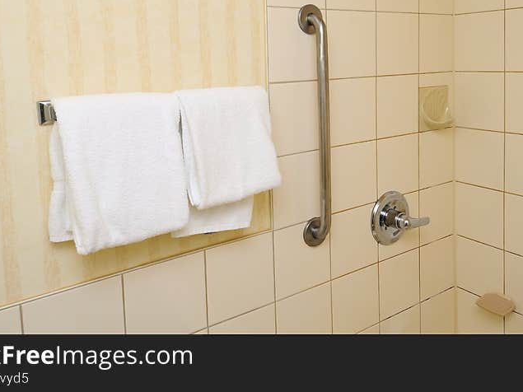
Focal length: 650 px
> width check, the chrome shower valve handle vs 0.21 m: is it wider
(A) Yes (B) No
B
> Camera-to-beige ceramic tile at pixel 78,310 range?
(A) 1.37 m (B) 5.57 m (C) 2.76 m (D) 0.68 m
A
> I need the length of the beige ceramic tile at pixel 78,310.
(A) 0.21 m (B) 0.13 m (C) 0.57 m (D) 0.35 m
A
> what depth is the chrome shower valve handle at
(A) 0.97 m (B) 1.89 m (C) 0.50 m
B
